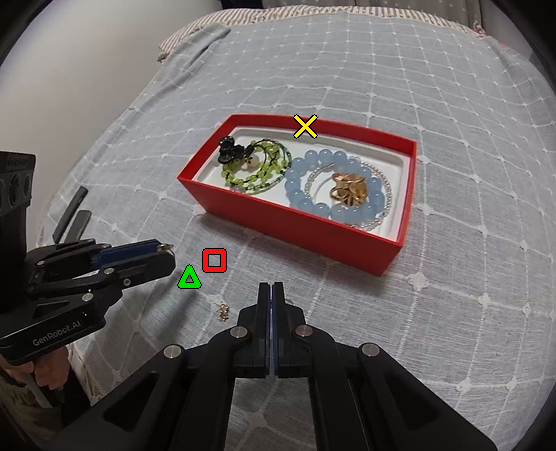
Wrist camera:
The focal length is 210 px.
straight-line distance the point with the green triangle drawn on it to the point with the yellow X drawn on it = 169 mm
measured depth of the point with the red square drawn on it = 183 mm
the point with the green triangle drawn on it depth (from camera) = 180 mm
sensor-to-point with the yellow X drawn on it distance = 169 mm
